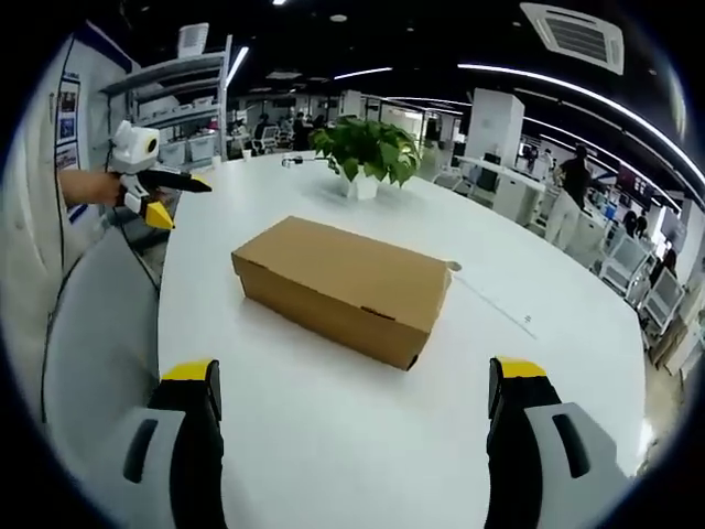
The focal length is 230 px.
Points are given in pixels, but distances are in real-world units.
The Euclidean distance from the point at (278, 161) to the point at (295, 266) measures 132.6 centimetres.
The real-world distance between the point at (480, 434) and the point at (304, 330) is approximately 28.8 centimetres.
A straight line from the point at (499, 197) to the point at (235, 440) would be 332.0 centimetres long.
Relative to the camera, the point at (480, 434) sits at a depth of 19.2 centimetres.
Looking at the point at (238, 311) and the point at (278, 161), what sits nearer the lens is the point at (238, 311).
